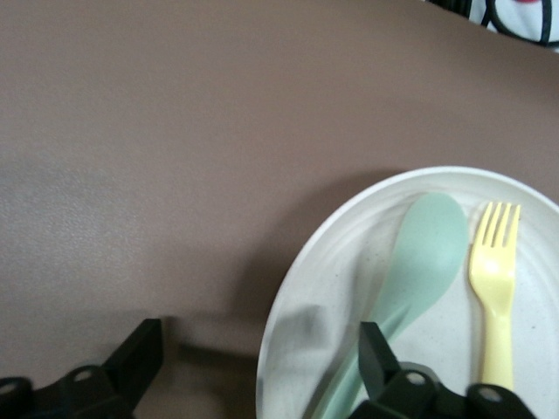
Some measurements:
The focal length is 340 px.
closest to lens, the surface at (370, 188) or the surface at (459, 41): surface at (370, 188)
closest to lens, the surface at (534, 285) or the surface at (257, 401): surface at (257, 401)
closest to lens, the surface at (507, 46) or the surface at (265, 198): surface at (265, 198)
